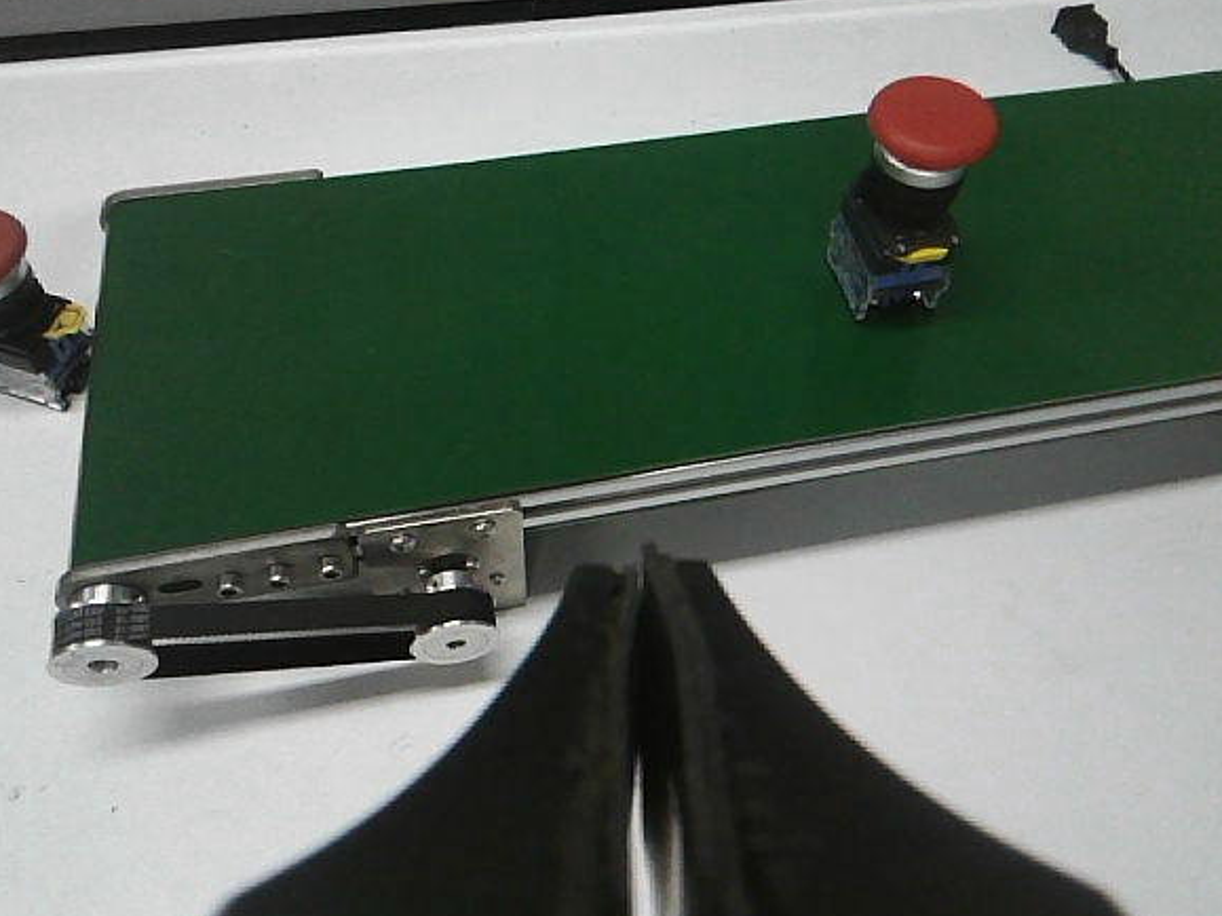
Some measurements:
To grasp the red button at (925, 119), the gripper must open about 3.5 cm.
The range from the camera to the red button at (925, 119) is 29.5 cm.
From the lens, the green conveyor belt is about 34.5 cm away.
